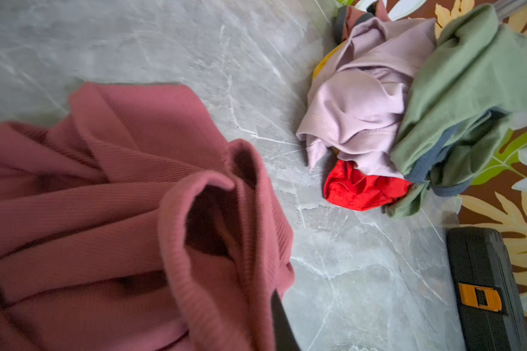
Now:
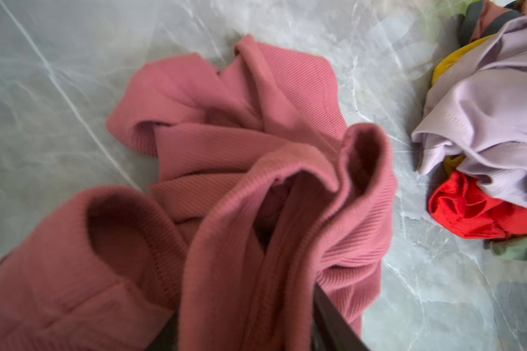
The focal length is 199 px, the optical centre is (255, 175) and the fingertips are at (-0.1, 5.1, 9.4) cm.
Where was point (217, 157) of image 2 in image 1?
[42, 226]
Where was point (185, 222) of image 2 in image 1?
[20, 302]
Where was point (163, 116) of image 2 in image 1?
out of view
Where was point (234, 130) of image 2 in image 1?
[61, 192]
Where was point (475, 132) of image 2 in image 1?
[339, 126]
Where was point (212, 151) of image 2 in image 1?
[31, 222]
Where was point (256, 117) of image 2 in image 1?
[96, 168]
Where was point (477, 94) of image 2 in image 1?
[334, 94]
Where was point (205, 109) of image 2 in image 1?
[34, 174]
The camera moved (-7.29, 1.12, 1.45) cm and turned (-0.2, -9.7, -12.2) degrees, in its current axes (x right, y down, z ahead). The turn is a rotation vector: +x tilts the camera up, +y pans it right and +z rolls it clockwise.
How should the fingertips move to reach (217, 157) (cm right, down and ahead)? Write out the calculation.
In image 1: (42, 226)
Lens distortion: small
Without the rotation = (42, 226) rotated by (0.2, 9.7, 12.2) degrees = (99, 182)
Parallax in x = 99 - 217 = -118 px
Pixels from centre = 99 - 255 = -156 px
Depth = (focal length * move right - pixels from centre * move ahead) / parallax = (199 * (-7.29) - (-156) * 1.45) / (-118) = (-1450.71 - (-226.2)) / (-118) = -1224.51 / (-118) = 10.4 cm
Right of the camera = (x - centre x) * depth / focal length = (217 - 255) * 10.4 / 199 = -2.0 cm
Down from the camera = (y - centre y) * depth / focal length = (157 - 175) * 10.4 / 199 = -0.9 cm
From the fingertips = (right, down, depth) - fingertips = (-2.0, -0.9, 10.4) - (-0.1, 5.1, 9.4) = (-1.9, -6.0, 1.0) cm
Is that point where the fingertips would close? no
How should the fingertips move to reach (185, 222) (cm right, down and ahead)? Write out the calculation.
In image 1: (20, 302)
Lens distortion: small
Without the rotation = (20, 302) rotated by (0.2, 9.7, 12.2) degrees = (71, 240)
Parallax in x = 71 - 185 = -114 px
Pixels from centre = 71 - 255 = -184 px
Depth = (focal length * move right - pixels from centre * move ahead) / parallax = (199 * (-7.29) - (-184) * 1.45) / (-114) = (-1450.71 - (-266.8)) / (-114) = -1183.91 / (-114) = 10.4 cm
Right of the camera: about -3.7 cm
Down from the camera: about 2.3 cm
From the fingertips = (right, down, depth) - fingertips = (-3.7, 2.3, 10.4) - (-0.1, 5.1, 9.4) = (-3.6, -2.8, 1.0) cm
Is that point where the fingertips would close? no
